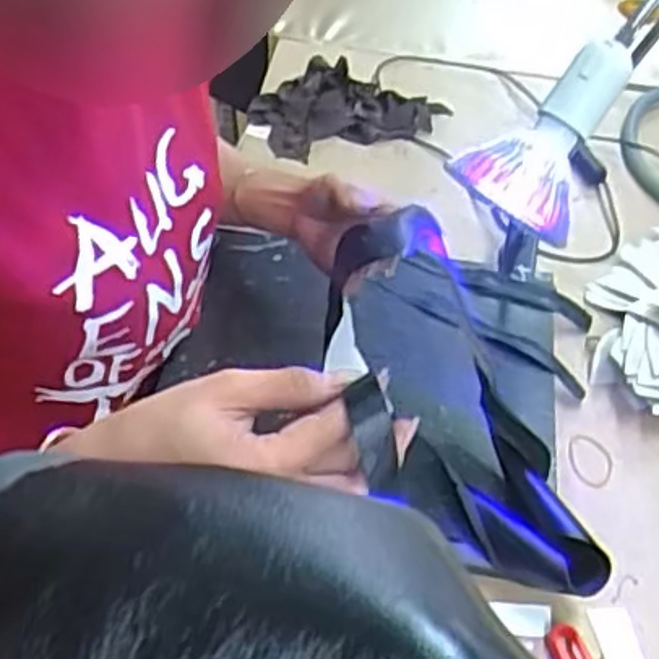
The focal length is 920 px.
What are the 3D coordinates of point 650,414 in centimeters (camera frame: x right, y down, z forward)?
(26.1, 6.9, 73.3)

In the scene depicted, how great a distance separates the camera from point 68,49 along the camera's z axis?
0.487 meters

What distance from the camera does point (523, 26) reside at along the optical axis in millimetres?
1219

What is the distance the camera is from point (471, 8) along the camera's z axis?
4.006 ft

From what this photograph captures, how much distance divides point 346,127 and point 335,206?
389mm

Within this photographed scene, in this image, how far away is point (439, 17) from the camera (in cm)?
115.6

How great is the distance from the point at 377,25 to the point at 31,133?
71.5cm

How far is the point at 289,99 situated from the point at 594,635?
2.039 feet

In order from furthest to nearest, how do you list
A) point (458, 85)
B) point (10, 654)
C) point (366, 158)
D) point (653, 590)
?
point (458, 85), point (366, 158), point (653, 590), point (10, 654)

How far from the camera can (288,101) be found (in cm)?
97.5

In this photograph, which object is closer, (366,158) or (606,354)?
(606,354)

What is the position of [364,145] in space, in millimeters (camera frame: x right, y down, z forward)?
(38, -195, 978)

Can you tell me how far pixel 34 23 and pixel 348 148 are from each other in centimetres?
52.0

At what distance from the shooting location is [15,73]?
19.29 inches

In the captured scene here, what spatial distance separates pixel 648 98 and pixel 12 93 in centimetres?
79.2

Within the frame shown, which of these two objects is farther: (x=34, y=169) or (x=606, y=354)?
(x=606, y=354)

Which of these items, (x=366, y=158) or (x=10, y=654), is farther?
(x=366, y=158)

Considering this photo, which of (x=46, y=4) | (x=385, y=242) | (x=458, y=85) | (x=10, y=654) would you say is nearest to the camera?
(x=10, y=654)

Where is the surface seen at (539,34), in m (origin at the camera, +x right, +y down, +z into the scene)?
(0.281, -0.393, 1.217)

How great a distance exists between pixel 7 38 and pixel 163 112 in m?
0.116

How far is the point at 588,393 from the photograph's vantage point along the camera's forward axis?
74.5 centimetres

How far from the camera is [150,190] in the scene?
595mm

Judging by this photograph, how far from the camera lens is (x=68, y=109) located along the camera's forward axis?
50.6cm
